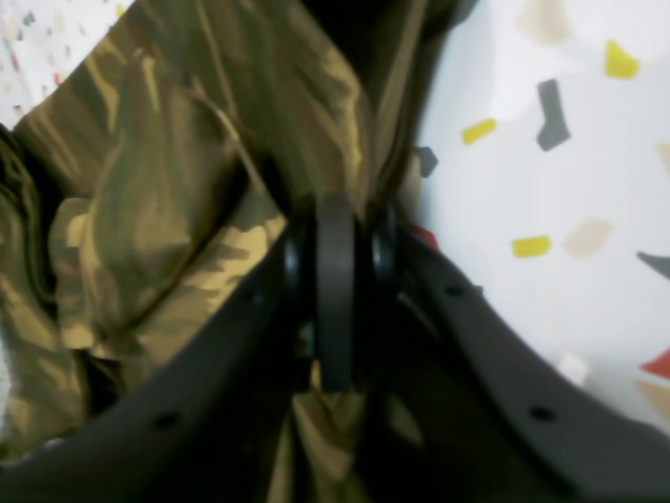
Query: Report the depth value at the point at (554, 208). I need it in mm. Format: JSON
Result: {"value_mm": 107}
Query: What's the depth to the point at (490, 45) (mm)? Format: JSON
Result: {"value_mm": 109}
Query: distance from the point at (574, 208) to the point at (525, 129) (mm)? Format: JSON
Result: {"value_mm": 22}
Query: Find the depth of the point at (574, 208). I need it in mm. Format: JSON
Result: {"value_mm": 103}
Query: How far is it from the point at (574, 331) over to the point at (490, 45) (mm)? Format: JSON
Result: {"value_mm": 71}
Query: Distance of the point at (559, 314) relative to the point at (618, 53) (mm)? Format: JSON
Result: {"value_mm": 59}
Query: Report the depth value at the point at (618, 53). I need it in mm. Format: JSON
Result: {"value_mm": 93}
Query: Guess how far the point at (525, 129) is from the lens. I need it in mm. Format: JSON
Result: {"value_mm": 107}
